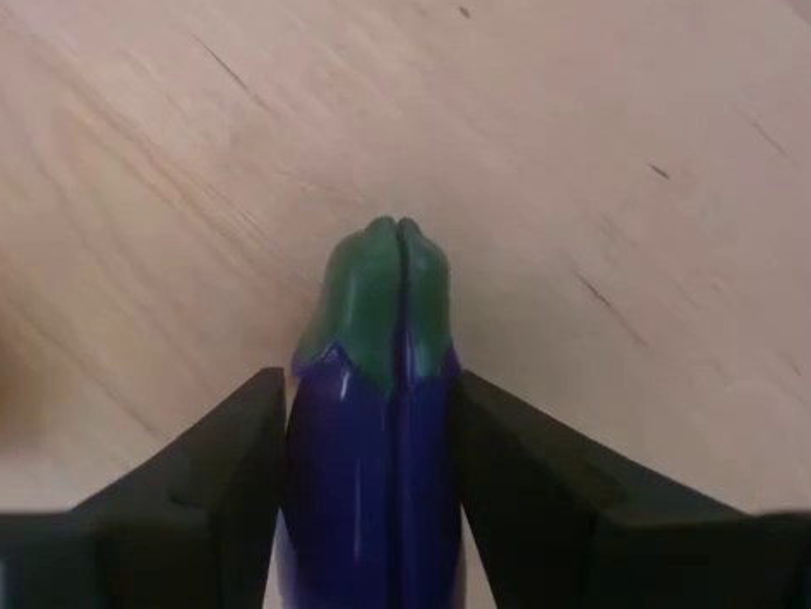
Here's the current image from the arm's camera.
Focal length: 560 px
- camera-to-eggplant near (374, 419) distance: 8.5 centimetres
- the eggplant near (374, 419) sideways distance from gripper: 0.3 centimetres left
